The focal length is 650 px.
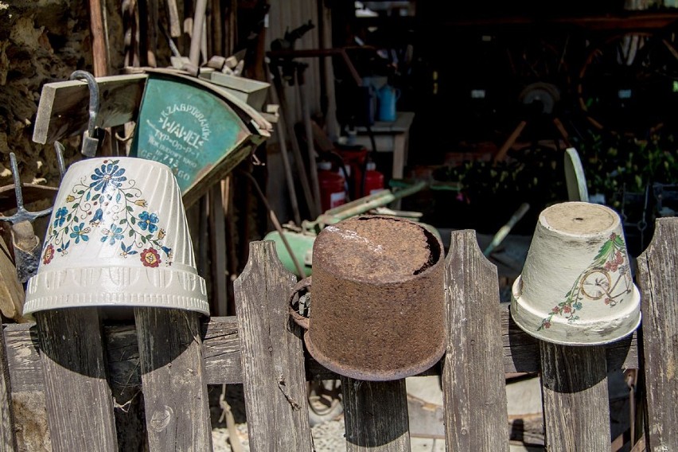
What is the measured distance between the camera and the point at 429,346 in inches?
46.8

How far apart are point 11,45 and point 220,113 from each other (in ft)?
1.87

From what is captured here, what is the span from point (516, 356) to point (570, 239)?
0.31 m

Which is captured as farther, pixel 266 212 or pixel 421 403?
pixel 266 212

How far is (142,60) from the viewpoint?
230cm

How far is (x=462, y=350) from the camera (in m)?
1.34

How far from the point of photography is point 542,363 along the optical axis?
1.34 meters

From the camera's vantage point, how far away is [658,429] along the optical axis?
135cm

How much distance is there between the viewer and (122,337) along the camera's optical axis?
133 centimetres

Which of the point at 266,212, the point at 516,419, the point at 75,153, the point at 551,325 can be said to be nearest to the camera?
the point at 551,325

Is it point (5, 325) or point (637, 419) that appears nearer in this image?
point (5, 325)

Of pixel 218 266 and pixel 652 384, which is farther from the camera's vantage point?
pixel 218 266

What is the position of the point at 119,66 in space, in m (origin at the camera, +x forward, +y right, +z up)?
(2.24, -0.75, 0.55)

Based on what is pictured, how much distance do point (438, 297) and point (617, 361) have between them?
47cm

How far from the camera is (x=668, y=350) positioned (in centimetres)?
133

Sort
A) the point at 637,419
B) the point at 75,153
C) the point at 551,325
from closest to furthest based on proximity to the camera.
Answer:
the point at 551,325, the point at 637,419, the point at 75,153

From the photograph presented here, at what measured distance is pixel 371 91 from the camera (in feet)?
19.3

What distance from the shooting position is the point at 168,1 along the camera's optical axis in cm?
231

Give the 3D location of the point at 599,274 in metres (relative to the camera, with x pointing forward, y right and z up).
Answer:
(1.22, 0.49, -0.09)

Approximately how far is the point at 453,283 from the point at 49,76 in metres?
1.34

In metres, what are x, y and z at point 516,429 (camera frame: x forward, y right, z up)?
(2.68, 0.73, -0.84)

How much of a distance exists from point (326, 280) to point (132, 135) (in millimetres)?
1146

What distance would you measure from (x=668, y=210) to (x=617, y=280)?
69.7 inches
